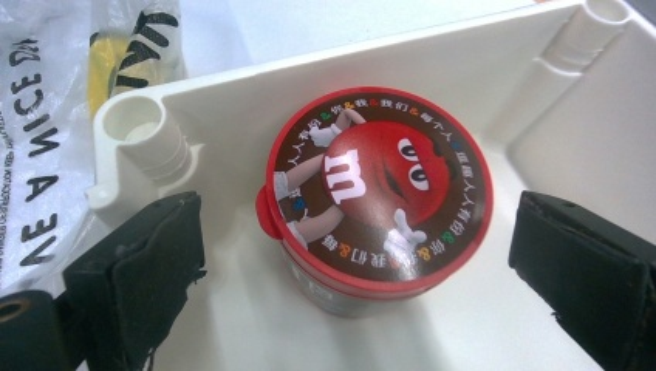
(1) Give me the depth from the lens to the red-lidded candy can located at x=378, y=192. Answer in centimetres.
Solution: 9.0 cm
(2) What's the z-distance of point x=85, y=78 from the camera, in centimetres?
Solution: 18.8 cm
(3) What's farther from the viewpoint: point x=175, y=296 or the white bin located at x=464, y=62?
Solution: the white bin located at x=464, y=62
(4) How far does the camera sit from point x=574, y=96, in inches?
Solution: 5.9 in
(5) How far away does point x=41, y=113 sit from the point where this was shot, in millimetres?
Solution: 174 mm
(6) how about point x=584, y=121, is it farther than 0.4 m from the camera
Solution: no
